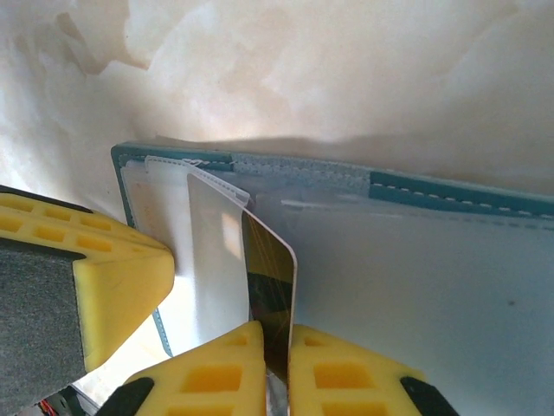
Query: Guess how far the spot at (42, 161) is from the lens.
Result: 0.167 m
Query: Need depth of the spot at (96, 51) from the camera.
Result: 0.115 m
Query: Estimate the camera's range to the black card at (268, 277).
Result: 0.089 m
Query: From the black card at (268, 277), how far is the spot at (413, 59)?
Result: 0.060 m
